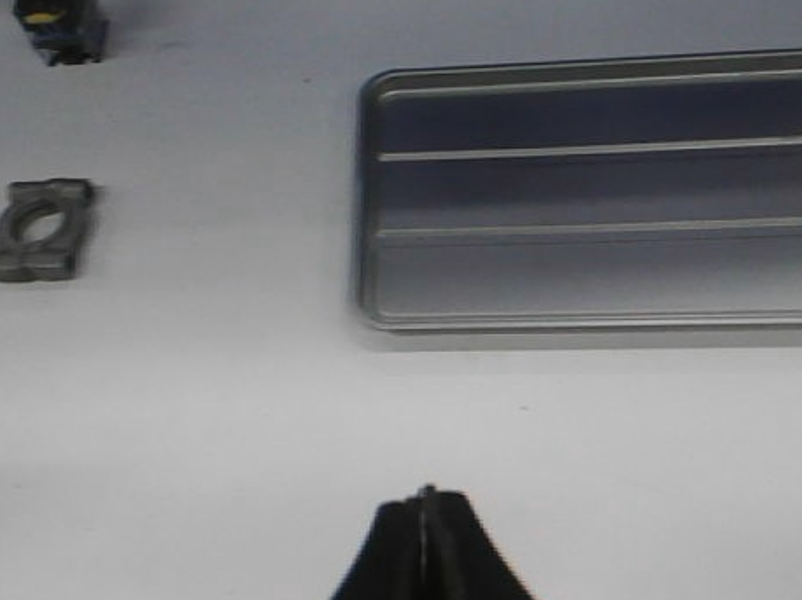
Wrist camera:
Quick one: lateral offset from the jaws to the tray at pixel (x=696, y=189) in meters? Maybe 0.121 metres right.
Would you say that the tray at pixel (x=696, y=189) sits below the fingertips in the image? No.
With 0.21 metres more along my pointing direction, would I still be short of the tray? yes
